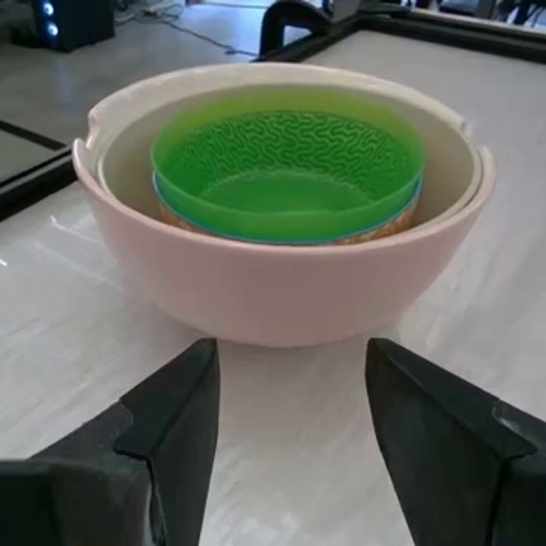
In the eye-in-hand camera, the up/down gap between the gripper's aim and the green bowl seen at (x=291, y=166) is 1.8 cm up.
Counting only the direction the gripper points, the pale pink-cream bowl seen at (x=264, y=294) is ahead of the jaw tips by 6.9 cm.
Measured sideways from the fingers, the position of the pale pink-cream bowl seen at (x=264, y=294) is 0.4 cm to the left.
